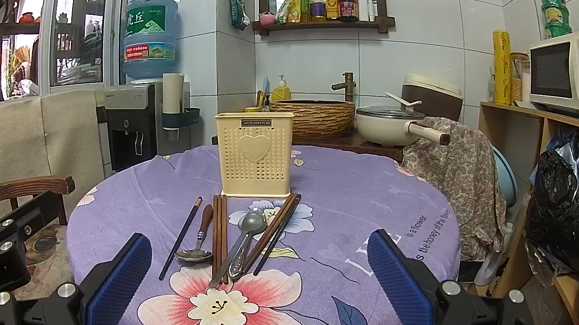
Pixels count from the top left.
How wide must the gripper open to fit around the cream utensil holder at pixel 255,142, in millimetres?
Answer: 130 millimetres.
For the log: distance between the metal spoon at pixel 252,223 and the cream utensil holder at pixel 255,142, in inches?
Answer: 6.1 inches.
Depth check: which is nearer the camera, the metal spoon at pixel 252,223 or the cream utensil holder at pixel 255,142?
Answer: The metal spoon.
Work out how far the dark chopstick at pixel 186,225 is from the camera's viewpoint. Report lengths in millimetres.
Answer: 393 millimetres.
